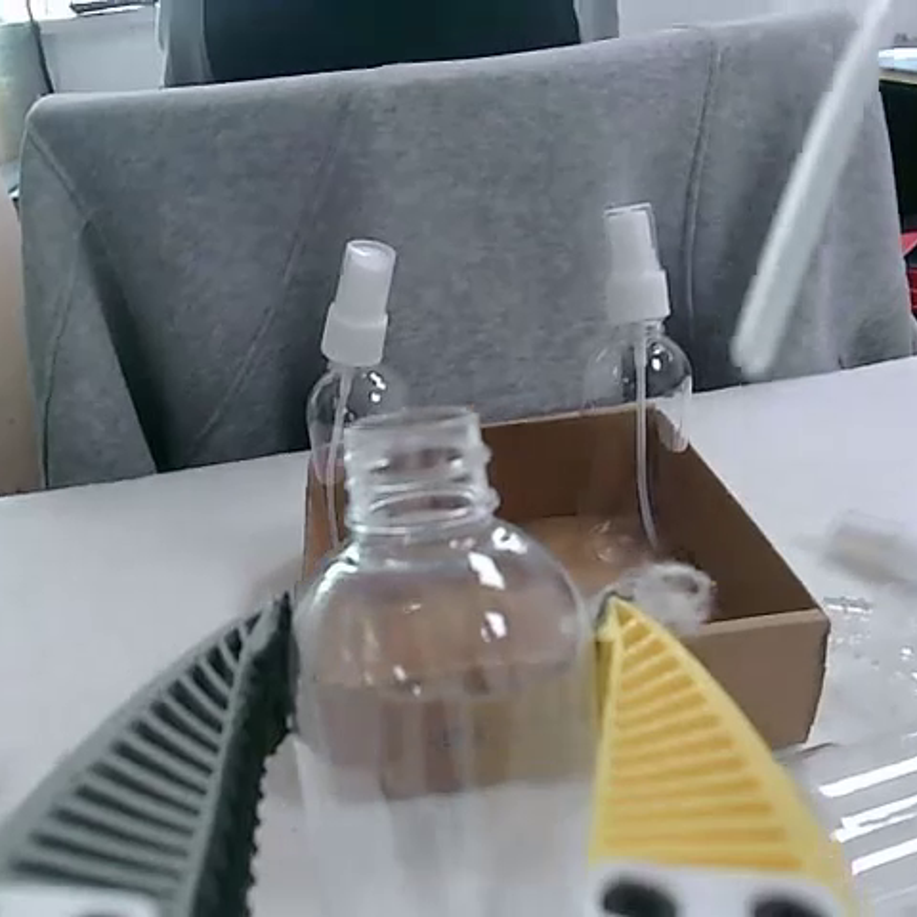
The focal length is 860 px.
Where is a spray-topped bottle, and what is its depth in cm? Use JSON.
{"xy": [639, 367], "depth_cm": 33.8}
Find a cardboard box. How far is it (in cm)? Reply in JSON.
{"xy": [558, 469], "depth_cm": 37.8}
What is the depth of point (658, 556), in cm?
36.9
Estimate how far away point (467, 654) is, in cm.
11.3
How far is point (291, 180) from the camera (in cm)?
45.8
